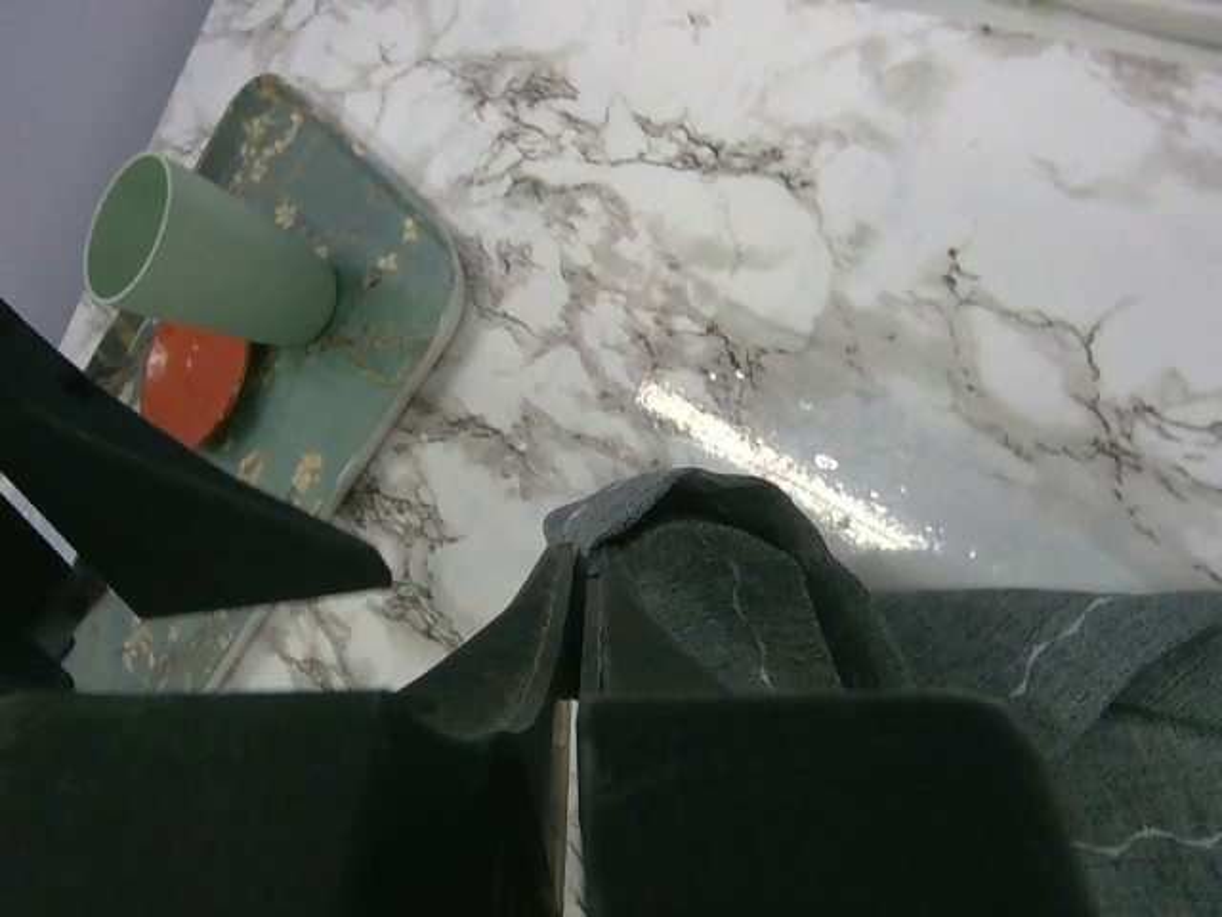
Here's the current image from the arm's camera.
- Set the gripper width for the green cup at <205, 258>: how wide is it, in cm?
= 6.9
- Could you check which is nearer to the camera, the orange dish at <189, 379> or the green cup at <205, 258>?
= green cup
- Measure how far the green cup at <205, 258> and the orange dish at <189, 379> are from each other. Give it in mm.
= 148
